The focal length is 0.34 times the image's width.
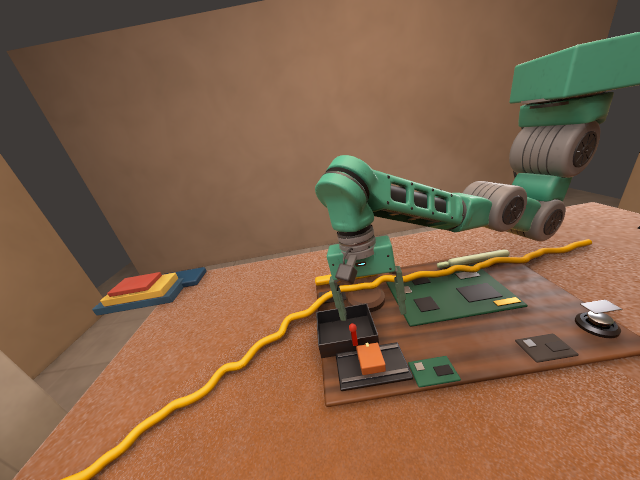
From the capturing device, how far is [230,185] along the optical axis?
2421 millimetres

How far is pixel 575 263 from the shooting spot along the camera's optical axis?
720 millimetres

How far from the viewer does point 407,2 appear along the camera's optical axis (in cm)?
189.7

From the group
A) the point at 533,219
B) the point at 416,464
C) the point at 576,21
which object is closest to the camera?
the point at 416,464

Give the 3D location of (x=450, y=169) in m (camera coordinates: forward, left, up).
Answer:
(2.488, -1.376, 0.744)

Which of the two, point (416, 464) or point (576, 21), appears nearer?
point (416, 464)

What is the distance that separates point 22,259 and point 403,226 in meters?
3.309

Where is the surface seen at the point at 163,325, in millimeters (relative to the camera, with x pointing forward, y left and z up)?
(784, 520, -284)

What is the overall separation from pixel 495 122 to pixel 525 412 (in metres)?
2.762

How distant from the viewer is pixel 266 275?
0.957 metres

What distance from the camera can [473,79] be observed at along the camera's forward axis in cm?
215.2

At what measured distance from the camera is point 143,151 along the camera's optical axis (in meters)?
2.239

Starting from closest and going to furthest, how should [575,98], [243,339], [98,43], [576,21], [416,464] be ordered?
1. [416,464]
2. [575,98]
3. [243,339]
4. [98,43]
5. [576,21]

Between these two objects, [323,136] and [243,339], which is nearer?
[243,339]

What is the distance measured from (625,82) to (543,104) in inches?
4.20

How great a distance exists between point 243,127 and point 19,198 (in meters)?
1.757

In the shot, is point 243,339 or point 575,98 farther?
point 243,339

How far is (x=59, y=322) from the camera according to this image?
1.876 m

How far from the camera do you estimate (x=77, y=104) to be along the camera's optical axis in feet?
6.732

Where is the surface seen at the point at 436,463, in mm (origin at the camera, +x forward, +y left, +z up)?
(371, -183, -351)

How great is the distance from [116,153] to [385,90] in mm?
2582

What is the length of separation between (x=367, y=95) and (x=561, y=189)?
2.015 metres

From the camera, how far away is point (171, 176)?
7.709 feet
